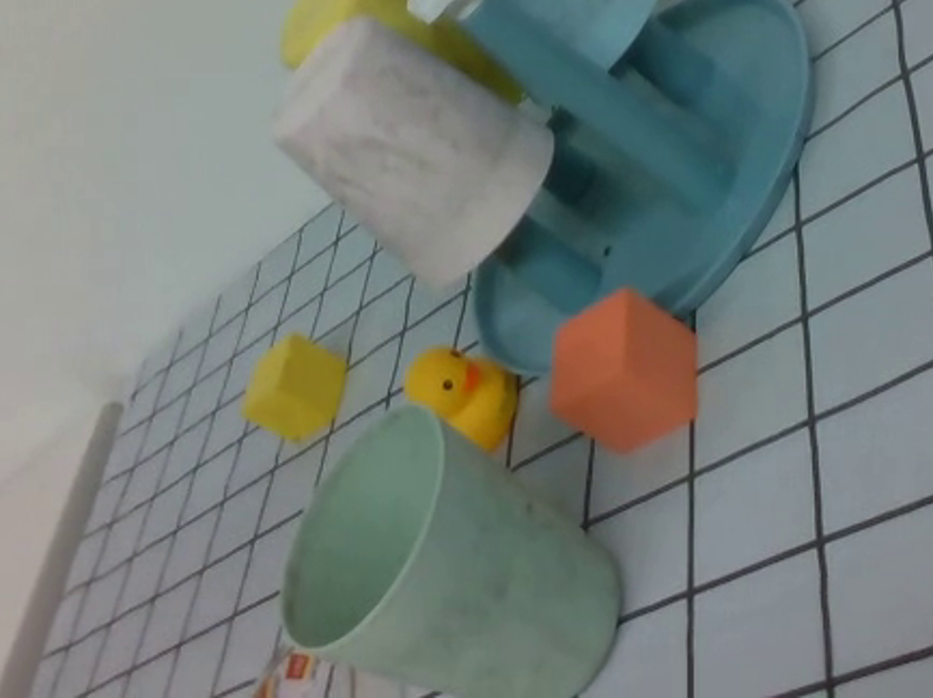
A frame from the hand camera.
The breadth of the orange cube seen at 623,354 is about 5 cm.
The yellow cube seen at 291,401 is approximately 4 cm in width.
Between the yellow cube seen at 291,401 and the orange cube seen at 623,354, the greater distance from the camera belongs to the yellow cube.
